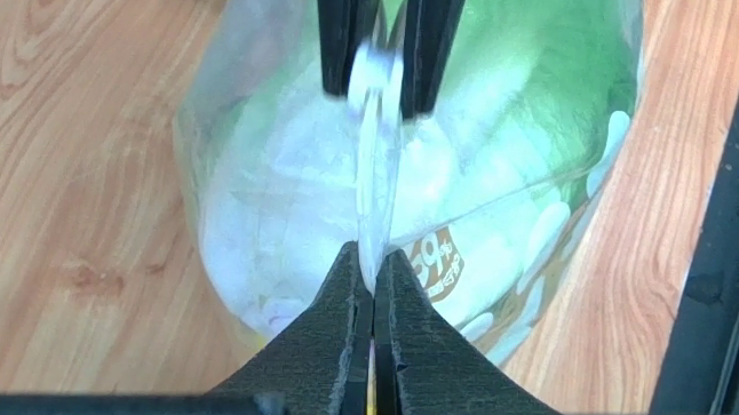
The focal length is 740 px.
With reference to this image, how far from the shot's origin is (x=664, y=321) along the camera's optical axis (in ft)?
1.253

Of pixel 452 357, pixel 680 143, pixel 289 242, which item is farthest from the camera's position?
pixel 680 143

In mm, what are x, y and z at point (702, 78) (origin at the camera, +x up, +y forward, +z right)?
(72, 408, 186)

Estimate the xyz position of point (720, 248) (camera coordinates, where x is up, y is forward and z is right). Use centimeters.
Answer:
(-2.2, 39.5, 18.8)

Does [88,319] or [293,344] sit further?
[88,319]

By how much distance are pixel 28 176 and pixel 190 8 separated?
124 millimetres

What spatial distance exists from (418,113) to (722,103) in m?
0.328

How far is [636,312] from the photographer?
0.383 m

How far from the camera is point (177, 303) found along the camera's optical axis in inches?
14.81

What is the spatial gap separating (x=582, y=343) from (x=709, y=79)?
0.541 feet

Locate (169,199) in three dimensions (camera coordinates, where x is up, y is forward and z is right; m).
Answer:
(0.004, 0.386, -0.103)

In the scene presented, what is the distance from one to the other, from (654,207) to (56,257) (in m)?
0.312

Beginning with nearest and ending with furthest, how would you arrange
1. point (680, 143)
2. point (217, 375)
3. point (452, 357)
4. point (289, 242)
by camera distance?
point (452, 357), point (289, 242), point (217, 375), point (680, 143)

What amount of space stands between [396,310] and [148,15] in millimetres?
342

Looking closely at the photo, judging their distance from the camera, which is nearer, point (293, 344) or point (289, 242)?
point (293, 344)

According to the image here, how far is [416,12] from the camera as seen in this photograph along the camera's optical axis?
4.78 inches

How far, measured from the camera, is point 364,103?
13.8 centimetres

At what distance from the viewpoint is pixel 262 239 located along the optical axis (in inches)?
6.84

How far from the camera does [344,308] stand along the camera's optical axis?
0.362 feet

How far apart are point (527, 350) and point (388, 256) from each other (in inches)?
10.27

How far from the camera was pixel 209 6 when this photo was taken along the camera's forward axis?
406 mm

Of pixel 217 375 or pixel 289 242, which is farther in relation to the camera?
pixel 217 375

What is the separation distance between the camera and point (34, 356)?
36.9cm
